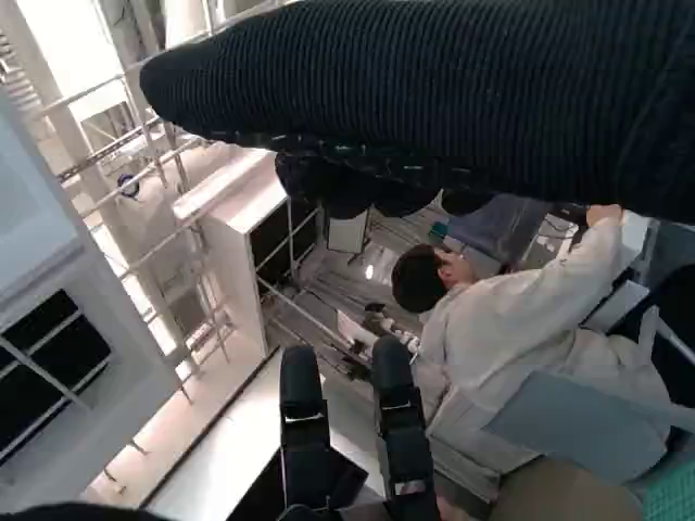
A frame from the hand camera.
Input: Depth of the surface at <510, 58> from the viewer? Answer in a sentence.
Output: It's 5.6 centimetres away.
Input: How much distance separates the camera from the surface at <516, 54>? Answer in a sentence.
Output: It's about 5.6 centimetres away.
